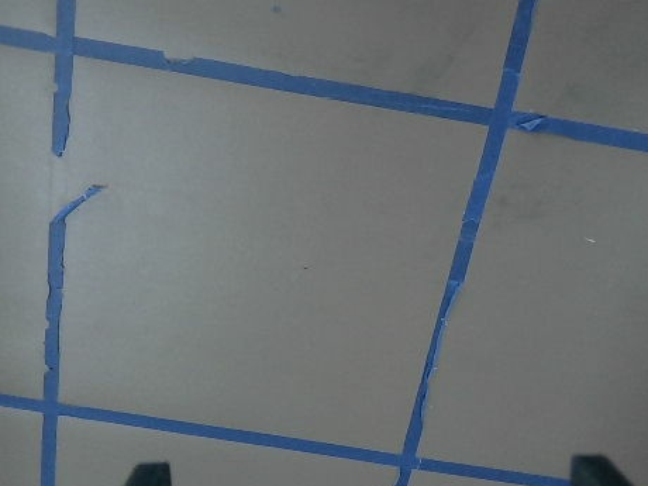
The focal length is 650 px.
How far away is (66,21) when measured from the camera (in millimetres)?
350

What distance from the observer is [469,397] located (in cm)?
42.9

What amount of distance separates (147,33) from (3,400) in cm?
26.1

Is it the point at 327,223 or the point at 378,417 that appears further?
the point at 378,417

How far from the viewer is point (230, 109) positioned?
366 millimetres

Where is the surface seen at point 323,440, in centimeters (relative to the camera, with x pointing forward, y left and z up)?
(44.2, 0.0, -13.3)

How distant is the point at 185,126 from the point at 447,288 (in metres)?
0.184

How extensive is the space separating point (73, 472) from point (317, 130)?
29.3 cm

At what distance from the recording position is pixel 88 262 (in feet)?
1.307

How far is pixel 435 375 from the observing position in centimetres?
42.4

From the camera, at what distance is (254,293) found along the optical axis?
40.5cm

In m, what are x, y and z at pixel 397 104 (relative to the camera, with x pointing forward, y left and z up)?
(0.364, -0.041, 0.077)

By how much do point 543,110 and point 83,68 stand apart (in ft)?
0.837

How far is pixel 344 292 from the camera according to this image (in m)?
0.404

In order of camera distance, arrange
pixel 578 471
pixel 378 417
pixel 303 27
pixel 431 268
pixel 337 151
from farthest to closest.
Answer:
pixel 378 417 > pixel 431 268 > pixel 337 151 > pixel 303 27 > pixel 578 471

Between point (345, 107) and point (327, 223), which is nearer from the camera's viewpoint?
point (345, 107)

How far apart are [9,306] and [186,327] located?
4.41 inches

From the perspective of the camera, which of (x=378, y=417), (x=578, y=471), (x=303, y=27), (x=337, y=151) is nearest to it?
(x=578, y=471)

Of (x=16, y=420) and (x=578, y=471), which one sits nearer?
(x=578, y=471)

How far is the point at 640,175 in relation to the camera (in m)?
0.377

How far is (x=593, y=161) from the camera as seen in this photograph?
0.374m

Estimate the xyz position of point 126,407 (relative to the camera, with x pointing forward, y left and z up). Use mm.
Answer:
(434, 132, -110)

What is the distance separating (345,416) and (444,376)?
0.070 metres
